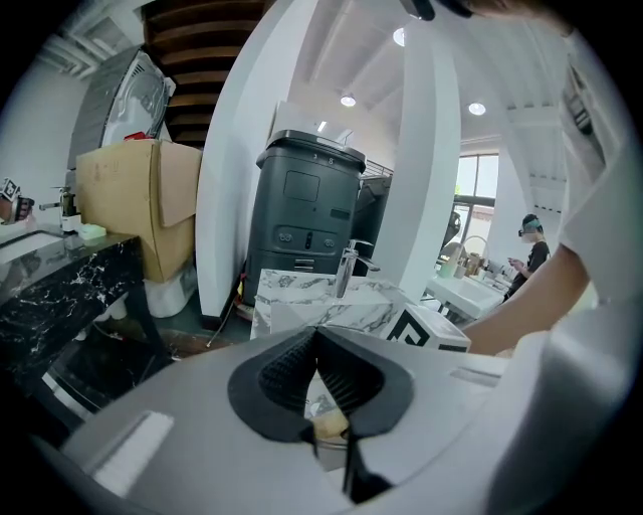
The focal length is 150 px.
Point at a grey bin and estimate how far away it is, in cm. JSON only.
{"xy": [301, 202], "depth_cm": 68.3}
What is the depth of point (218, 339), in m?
0.646
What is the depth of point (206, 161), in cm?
45.4
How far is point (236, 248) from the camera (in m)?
0.928
